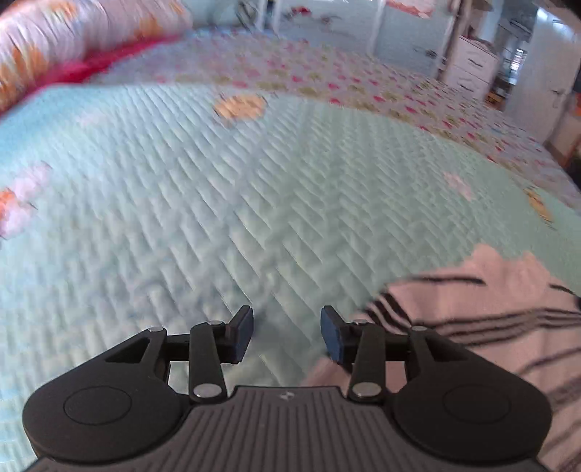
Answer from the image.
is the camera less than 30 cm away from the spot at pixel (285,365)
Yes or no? Yes.
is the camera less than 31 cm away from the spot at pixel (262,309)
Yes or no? Yes.
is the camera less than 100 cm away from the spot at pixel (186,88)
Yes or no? Yes.
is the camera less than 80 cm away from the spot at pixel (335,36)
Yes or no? No.
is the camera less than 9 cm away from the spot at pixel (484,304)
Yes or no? No.
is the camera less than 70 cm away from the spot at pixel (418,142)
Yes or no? Yes.
